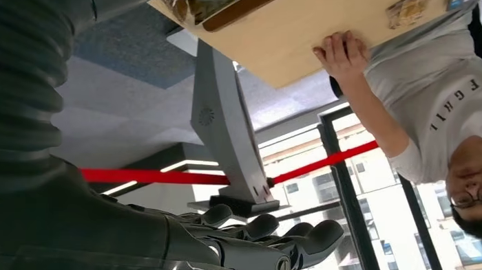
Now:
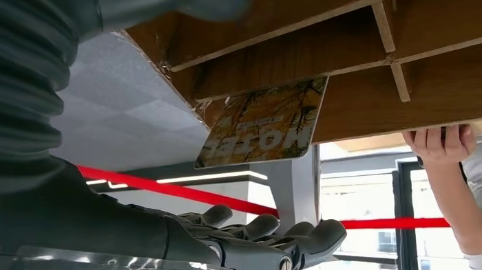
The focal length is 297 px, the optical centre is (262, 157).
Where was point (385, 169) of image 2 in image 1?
[311, 125]
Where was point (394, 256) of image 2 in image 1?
[337, 199]
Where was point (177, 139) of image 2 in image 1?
[101, 147]
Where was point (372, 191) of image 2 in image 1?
[305, 151]
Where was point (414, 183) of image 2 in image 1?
[338, 133]
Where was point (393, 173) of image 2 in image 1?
[318, 127]
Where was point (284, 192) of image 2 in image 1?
[229, 158]
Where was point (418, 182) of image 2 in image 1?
[341, 131]
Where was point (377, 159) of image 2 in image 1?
[302, 118]
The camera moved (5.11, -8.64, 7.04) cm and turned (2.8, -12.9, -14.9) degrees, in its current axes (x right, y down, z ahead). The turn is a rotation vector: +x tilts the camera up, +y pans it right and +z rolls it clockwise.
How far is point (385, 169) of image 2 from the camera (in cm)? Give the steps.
In image 1: (311, 125)
Lens distortion: small
Corrected for the turn = (311, 125) rotated by (-2.8, 12.9, 14.9) degrees = (388, 161)
Parallax in y = 161 - 169 = -8 px, too small to triangulate
Depth by eye ≈ 373.2 cm
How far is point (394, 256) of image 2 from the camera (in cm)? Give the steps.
In image 1: (337, 199)
Lens distortion: small
Corrected for the turn = (337, 199) rotated by (-2.8, 12.9, 14.9) degrees = (397, 247)
Parallax in y = 247 - 256 = -9 px, too small to triangulate
Depth by eye ≈ 365.8 cm
